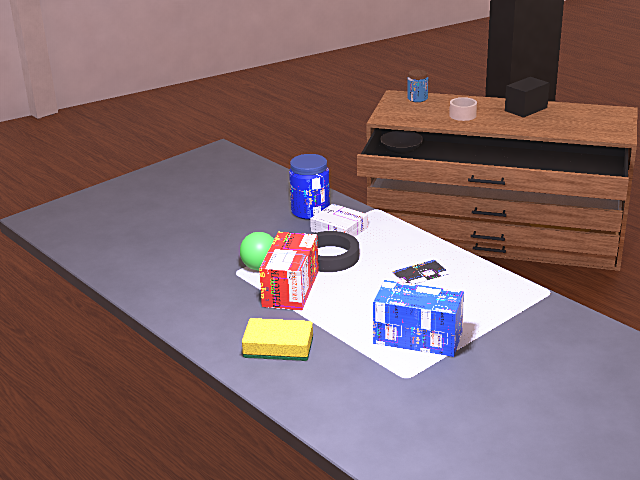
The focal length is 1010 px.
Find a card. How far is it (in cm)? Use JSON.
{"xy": [421, 272], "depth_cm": 173.7}
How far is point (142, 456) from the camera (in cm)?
267.3
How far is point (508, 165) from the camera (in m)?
3.286
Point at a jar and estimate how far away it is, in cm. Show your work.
Pixel: (309, 185)
Opposite edges: (308, 154), (310, 217)
Span in pixels = √((310 − 308)² + (217 − 154)²) = 63 px
Real span ≈ 11.9 cm
Distance from the camera = focal length × real span ÷ span in pixels = 1010 × 11.9 ÷ 63 = 190.8 cm
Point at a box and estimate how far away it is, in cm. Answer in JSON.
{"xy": [289, 271], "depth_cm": 161.2}
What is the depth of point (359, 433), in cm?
137.8
